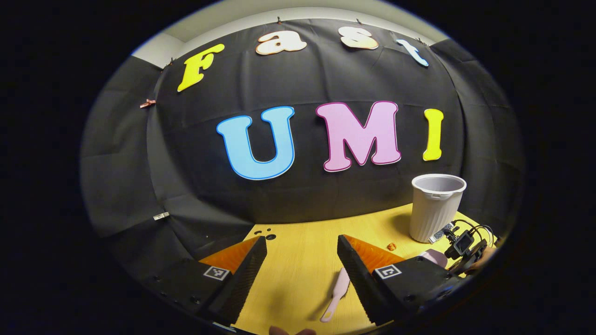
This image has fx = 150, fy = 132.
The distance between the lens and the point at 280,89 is forty centimetres.
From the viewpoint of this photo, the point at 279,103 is forty-two centimetres away.
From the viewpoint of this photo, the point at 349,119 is forty-three centimetres away.
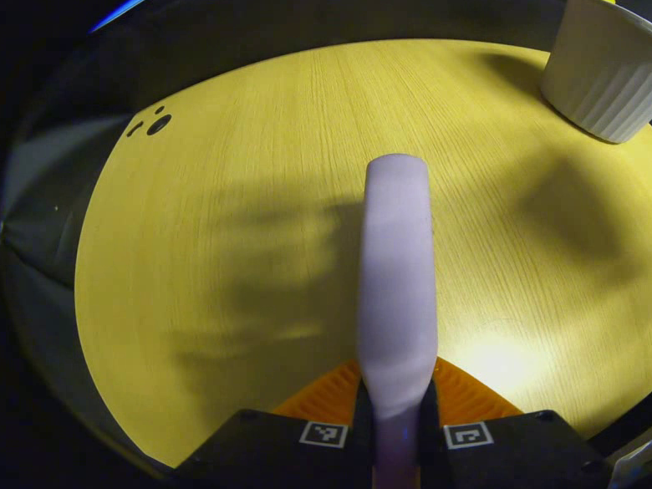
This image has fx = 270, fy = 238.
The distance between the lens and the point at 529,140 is nineteen centimetres.
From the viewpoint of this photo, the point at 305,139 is twenty-three centimetres away.
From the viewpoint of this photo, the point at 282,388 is sixteen centimetres away.
